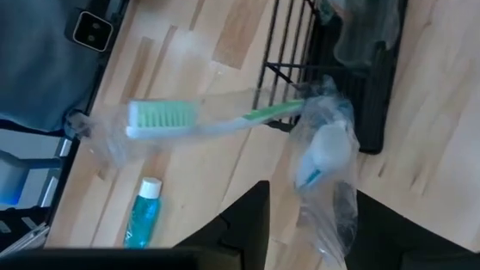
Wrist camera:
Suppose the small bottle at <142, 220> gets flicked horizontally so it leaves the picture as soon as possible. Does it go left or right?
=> left
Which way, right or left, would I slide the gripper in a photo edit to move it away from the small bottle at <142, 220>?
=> right
